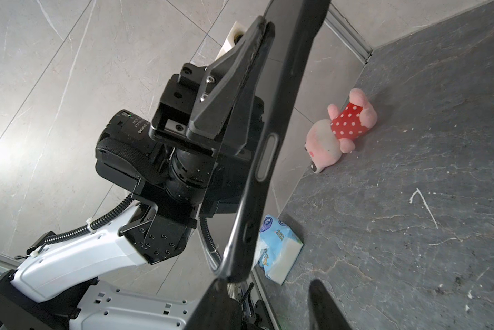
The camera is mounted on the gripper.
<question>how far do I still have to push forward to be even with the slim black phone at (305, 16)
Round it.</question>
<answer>2 in</answer>
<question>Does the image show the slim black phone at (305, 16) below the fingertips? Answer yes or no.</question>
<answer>No</answer>
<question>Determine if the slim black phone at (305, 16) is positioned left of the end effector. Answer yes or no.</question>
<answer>No</answer>
